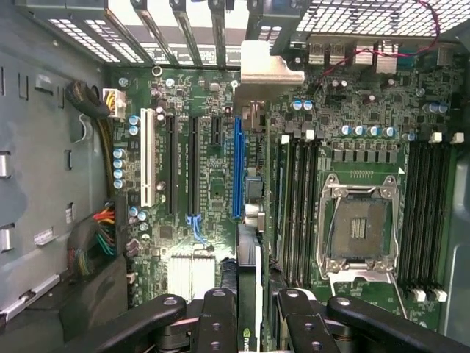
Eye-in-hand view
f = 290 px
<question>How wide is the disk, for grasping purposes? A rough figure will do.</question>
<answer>No disk in view, so I can't say.</answer>
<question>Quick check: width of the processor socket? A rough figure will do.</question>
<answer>7 cm</answer>
